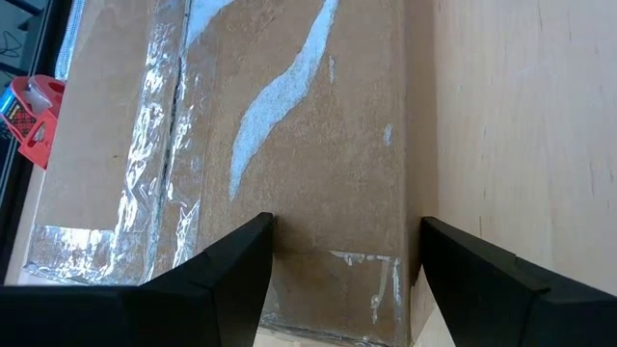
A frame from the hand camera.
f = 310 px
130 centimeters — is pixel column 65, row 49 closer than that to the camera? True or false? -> True.
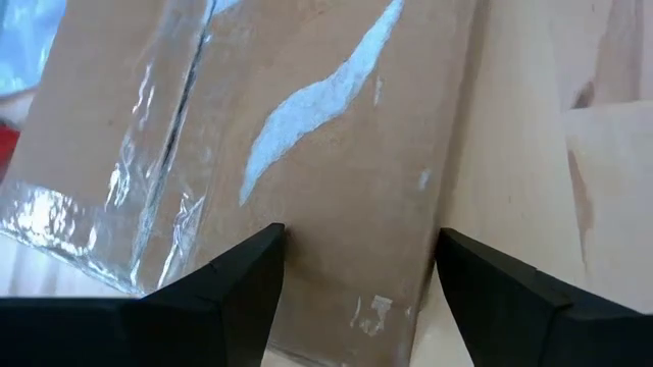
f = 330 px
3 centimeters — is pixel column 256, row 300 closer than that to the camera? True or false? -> False.
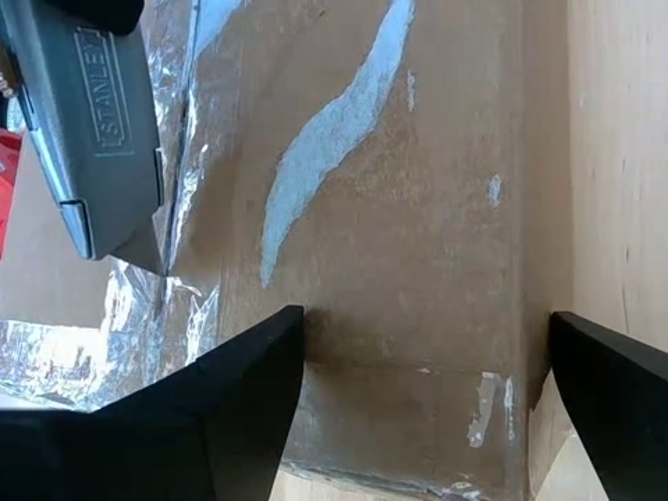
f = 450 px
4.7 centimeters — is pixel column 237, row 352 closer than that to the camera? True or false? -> False.
